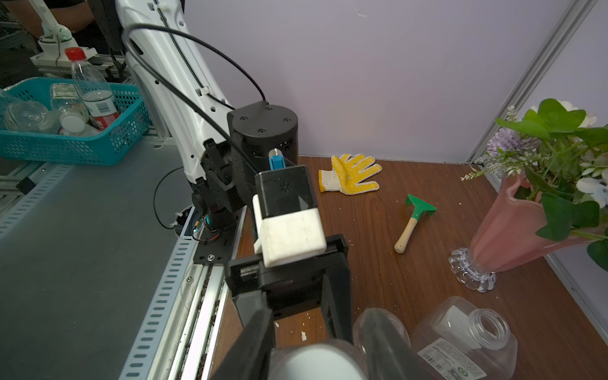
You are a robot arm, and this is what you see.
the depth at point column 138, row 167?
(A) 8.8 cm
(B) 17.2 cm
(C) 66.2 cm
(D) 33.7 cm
C
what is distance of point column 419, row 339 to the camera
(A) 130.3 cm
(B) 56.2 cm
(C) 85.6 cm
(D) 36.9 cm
D
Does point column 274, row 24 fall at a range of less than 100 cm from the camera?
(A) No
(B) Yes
B
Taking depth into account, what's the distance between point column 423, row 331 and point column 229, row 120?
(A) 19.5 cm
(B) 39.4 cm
B
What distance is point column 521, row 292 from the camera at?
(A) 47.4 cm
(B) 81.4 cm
A
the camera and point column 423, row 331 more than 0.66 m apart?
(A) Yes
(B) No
B
